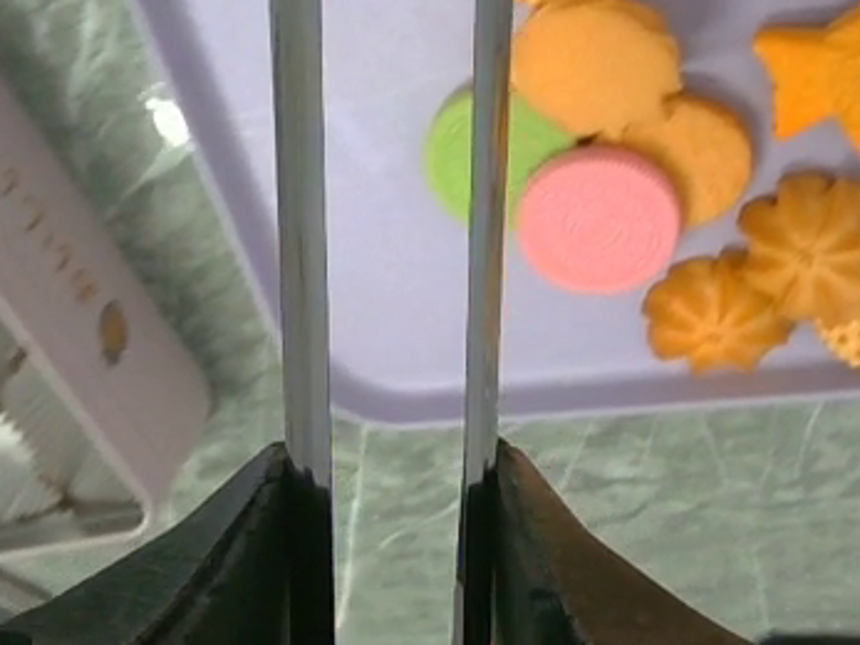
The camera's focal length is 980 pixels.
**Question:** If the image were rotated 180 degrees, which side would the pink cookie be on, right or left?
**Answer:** left

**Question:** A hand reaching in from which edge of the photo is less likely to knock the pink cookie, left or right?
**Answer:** left

